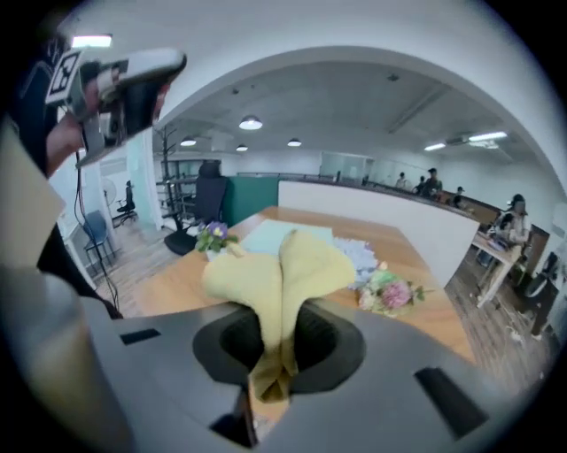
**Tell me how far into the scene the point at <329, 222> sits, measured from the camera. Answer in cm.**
about 81.6 centimeters

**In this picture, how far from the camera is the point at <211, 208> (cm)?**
about 123.6 centimeters

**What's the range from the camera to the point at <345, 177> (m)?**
about 5.099 meters

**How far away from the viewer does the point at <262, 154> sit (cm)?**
about 516.1 centimeters

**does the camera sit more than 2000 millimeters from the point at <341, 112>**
yes

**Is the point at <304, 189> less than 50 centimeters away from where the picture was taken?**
no

